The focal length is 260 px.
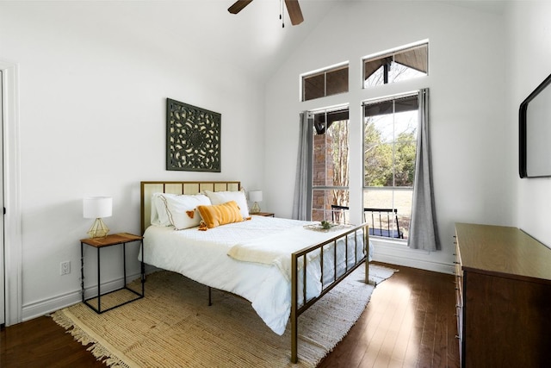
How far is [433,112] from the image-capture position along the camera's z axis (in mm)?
3393

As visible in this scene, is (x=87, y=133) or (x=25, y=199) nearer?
(x=25, y=199)

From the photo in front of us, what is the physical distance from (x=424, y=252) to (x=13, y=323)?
4.38 meters

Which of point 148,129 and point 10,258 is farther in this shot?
point 148,129

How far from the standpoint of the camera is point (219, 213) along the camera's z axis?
2.96 metres

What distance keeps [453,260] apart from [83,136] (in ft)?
14.8

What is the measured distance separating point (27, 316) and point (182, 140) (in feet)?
7.59

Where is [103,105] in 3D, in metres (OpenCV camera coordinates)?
(-1.81, -0.83, 2.70)

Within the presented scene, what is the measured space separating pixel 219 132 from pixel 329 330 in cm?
307

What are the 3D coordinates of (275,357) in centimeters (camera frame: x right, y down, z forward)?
(0, 116, 172)

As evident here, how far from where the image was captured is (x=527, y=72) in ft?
6.97

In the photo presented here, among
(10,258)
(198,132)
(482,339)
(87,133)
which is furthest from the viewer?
(198,132)

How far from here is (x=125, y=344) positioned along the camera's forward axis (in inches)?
72.8

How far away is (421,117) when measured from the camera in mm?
3414

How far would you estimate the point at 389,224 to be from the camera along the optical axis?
12.8 feet

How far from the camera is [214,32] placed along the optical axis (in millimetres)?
3574

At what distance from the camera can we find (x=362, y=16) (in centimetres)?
393

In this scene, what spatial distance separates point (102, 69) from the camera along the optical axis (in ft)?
8.82

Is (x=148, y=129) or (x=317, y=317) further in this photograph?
(x=148, y=129)

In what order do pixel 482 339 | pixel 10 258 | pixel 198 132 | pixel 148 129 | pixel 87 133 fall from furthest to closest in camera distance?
pixel 198 132
pixel 148 129
pixel 87 133
pixel 10 258
pixel 482 339

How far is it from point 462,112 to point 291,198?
9.13 ft

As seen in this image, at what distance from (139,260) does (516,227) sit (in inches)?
156

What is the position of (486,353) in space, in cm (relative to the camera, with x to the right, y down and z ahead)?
(100, 80, 121)
